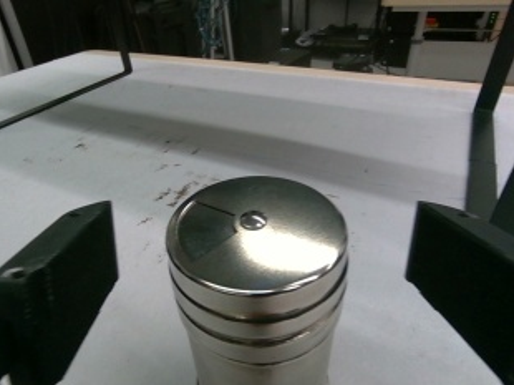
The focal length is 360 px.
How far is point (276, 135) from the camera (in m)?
0.295
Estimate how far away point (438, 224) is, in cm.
8.6
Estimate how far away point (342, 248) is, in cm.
7.3
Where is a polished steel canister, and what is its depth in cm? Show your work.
Position in the image: (256, 236)
Edge pixels: (174, 287), (344, 287)
Size in pixels = 344 − 174 = 170 px
Physical size ≈ 3.5 cm
Distance from the camera = focal length × physical size ÷ size in pixels = 360 × 3.5 ÷ 170 = 7.4 cm
